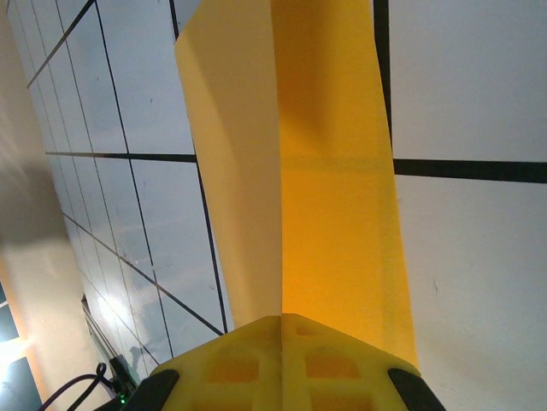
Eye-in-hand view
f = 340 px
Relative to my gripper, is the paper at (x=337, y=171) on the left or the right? Right
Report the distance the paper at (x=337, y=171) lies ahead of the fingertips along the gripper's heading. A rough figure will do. Roughly 0.02m
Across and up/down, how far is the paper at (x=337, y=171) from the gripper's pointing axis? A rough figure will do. Right: 0.02m, up: 0.04m
